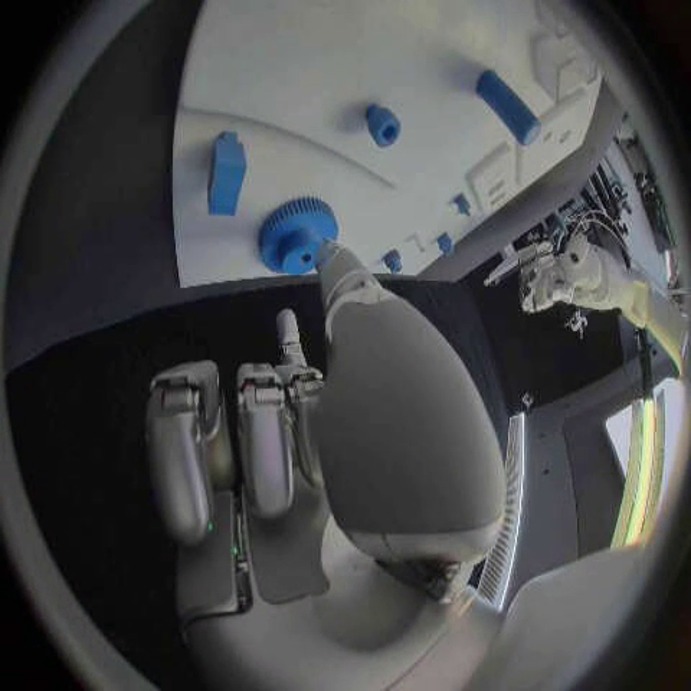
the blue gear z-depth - 12 centimetres.
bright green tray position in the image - Not in this picture.
